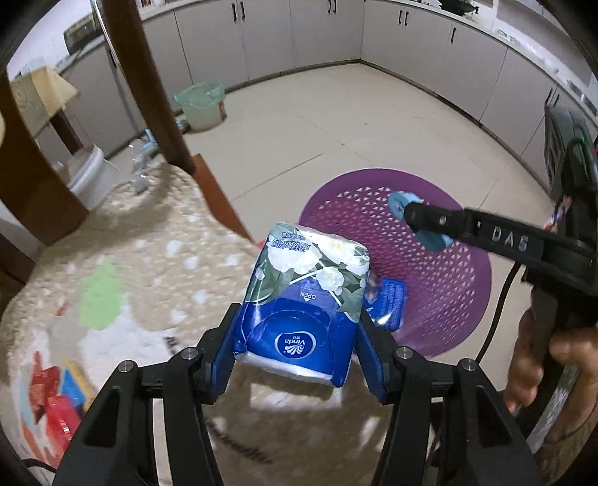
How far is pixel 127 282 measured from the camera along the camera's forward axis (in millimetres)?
176

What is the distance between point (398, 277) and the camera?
38.1 cm

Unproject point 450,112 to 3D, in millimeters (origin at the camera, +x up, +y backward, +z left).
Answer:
(989, -1173, -1116)

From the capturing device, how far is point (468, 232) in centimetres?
10.3

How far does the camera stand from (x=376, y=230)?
0.34 metres

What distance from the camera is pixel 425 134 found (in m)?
0.98

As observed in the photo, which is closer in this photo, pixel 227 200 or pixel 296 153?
pixel 227 200

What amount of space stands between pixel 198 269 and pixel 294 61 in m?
1.81

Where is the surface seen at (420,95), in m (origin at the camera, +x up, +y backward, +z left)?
(1.151, -1.263, -0.925)

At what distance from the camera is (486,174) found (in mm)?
863

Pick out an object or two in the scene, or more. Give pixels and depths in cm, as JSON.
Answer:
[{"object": "purple basket", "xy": [464, 284], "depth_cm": 21.9}, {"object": "cream patterned cloth", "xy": [150, 269], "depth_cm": 18.0}, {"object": "blue Vinda tissue pack", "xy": [303, 310], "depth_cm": 9.9}, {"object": "blue packet", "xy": [387, 303], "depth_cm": 35.0}]

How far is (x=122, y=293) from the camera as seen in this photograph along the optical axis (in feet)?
0.56

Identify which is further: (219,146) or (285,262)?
(219,146)

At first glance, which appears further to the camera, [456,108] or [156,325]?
[456,108]

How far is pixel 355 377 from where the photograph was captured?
0.13 metres

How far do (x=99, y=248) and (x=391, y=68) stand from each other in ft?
7.23

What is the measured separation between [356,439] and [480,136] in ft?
5.82

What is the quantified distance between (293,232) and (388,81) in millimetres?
1933
